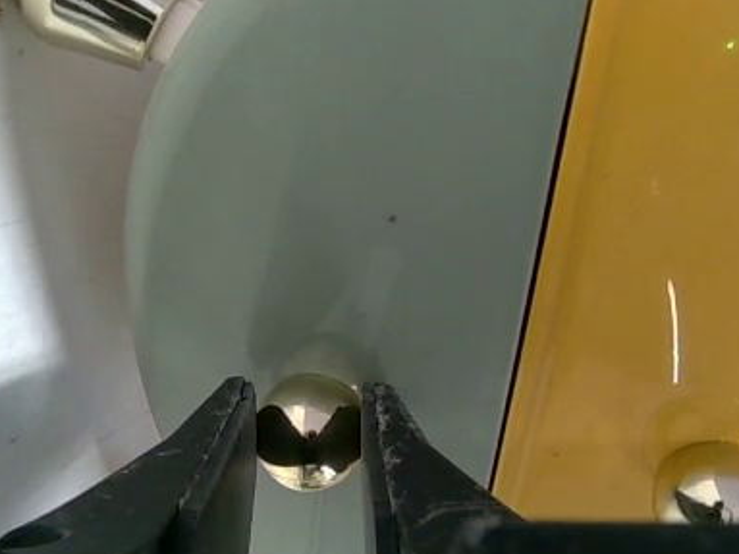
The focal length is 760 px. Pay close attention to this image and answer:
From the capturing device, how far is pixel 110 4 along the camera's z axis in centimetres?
12.6

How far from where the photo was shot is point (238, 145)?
0.409 feet

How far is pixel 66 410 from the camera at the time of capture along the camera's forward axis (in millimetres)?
162

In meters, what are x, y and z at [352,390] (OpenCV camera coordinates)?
(-0.003, 0.022, 0.145)

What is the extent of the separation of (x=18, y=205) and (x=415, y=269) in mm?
74

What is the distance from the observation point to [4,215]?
0.436 feet

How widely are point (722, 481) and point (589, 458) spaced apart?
0.02 meters

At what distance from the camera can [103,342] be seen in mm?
177

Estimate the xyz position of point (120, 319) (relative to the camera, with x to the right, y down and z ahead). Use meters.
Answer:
(-0.062, 0.011, 0.185)

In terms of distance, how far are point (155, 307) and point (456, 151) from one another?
0.07m

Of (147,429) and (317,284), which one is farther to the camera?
(147,429)

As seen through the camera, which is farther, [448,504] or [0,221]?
[0,221]

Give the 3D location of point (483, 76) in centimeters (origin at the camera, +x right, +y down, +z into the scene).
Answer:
(1.6, -2.9, 11.1)

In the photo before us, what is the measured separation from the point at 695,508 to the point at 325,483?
0.222ft

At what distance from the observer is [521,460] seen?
0.487ft

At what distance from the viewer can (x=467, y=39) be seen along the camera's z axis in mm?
109

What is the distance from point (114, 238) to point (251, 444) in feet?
0.24

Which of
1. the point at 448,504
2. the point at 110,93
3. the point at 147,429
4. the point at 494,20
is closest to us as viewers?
the point at 448,504

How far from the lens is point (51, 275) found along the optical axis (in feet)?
0.49

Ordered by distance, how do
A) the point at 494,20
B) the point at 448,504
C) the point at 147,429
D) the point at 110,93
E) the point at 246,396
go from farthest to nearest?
1. the point at 147,429
2. the point at 110,93
3. the point at 246,396
4. the point at 494,20
5. the point at 448,504

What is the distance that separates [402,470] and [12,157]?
0.298 ft

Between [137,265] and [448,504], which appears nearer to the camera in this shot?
[448,504]

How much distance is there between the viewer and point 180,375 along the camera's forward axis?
0.515 ft
